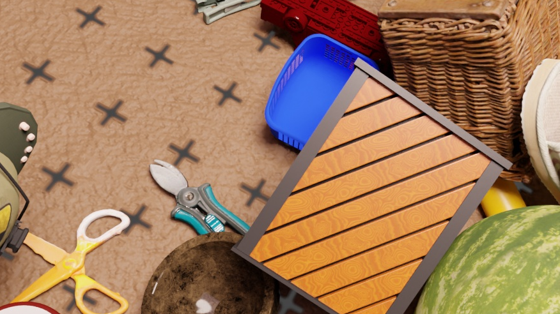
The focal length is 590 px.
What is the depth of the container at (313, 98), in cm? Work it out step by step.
Opposite edges: (354, 49), (273, 135)
Actual span ≈ 12.3 cm
Span in pixels = √((354 - 273)² + (135 - 49)²) = 118 px
Distance = focal length · actual span / span in pixels = 590 · 12.3 / 118 = 61.5 cm
